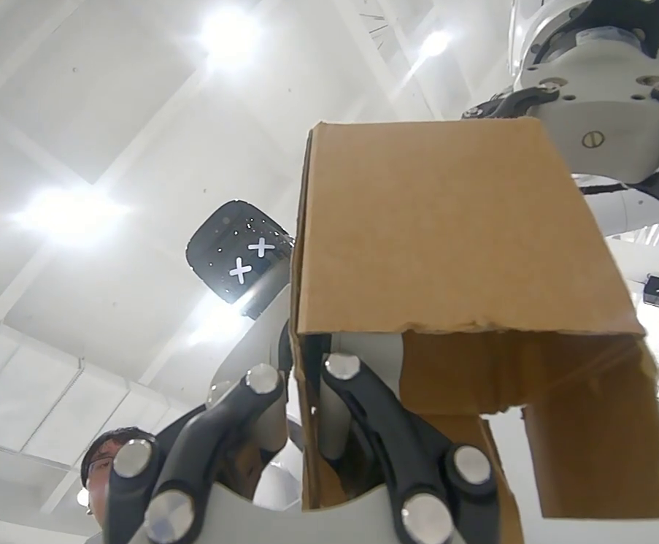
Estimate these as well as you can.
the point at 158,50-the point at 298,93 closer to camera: The point at 158,50.
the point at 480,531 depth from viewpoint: 0.2 feet.
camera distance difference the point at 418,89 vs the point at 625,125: 13.8 feet.
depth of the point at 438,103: 14.8 feet.
